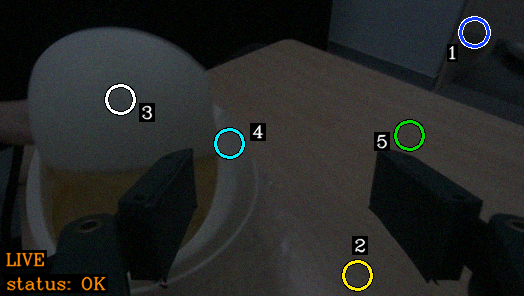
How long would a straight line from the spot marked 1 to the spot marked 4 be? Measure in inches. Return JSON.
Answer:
{"answer_in": 60.5}
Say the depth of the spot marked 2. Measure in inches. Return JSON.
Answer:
{"answer_in": 10.0}
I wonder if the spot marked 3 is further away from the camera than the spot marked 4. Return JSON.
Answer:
{"answer": false}
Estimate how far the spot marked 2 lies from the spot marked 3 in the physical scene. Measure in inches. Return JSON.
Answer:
{"answer_in": 9.8}
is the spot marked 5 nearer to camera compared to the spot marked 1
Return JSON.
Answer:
{"answer": true}
